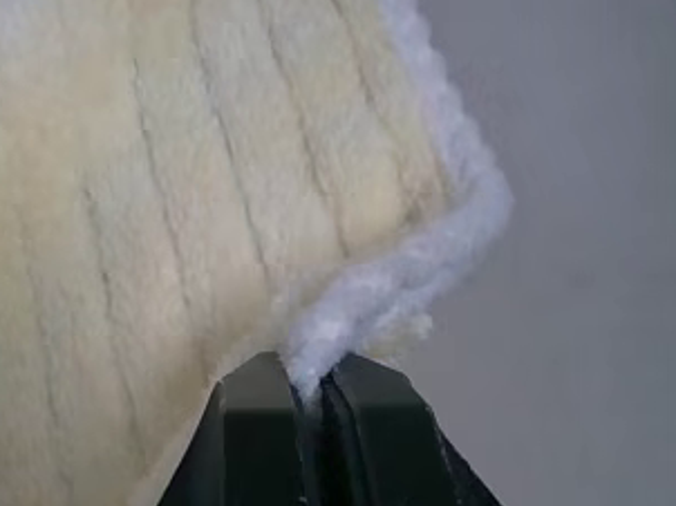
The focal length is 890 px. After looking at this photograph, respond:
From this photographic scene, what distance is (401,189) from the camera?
4.59 inches

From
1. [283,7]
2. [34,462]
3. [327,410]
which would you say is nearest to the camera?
[327,410]

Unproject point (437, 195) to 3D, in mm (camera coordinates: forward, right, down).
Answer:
(120, 13, -7)

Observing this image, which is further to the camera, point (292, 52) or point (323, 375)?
point (292, 52)

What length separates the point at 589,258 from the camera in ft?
0.42

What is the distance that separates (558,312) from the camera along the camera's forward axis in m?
0.12

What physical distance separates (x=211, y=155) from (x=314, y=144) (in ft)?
0.04

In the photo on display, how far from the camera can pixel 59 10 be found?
0.14 m

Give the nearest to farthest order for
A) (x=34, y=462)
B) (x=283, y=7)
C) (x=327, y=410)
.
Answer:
1. (x=327, y=410)
2. (x=34, y=462)
3. (x=283, y=7)

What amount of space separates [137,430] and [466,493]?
4.9 cm

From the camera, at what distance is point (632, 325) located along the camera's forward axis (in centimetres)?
12.8

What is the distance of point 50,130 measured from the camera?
12.3 cm

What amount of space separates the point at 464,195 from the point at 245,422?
0.06 metres

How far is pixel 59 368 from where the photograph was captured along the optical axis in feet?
0.36

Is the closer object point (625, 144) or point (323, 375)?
point (323, 375)

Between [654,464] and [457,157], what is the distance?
0.160 ft

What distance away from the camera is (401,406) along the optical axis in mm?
78

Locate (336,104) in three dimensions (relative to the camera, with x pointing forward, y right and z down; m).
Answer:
(0.121, 0.000, -0.020)

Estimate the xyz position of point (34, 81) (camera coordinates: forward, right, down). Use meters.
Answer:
(0.128, -0.045, -0.025)

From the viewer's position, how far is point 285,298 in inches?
4.24

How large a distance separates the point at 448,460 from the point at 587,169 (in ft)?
0.23

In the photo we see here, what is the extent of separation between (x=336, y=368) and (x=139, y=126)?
0.173ft

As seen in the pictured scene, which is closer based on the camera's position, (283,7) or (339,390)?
(339,390)
